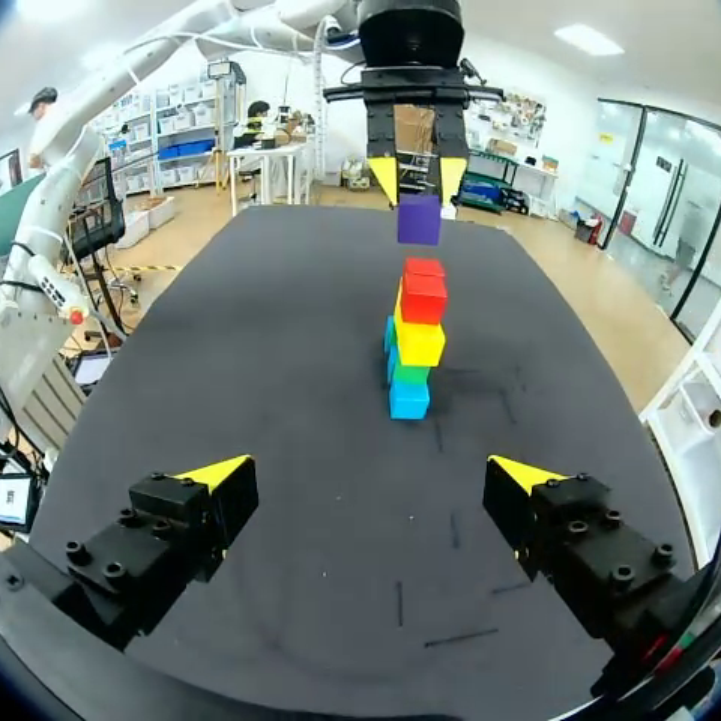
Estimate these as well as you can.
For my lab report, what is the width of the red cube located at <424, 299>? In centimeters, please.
Roughly 3.5 centimeters

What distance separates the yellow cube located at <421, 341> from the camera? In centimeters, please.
Roughly 25.0 centimeters

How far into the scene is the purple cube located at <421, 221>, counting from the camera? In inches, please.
Roughly 8.2 inches

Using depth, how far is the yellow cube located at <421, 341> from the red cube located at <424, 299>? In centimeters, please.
Roughly 3.3 centimeters

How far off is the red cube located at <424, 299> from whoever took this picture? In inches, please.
Roughly 9.5 inches

